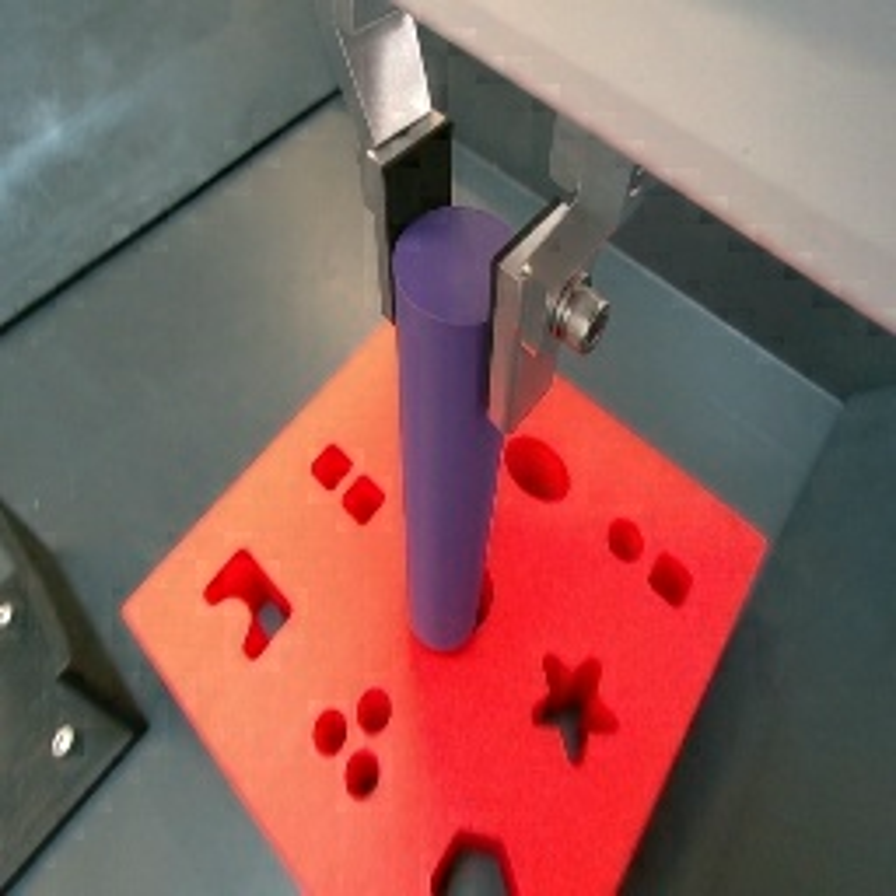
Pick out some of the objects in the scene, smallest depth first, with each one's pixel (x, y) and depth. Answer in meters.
- red board with holes: [614, 593]; 0.263 m
- black plastic part: [68, 715]; 0.287 m

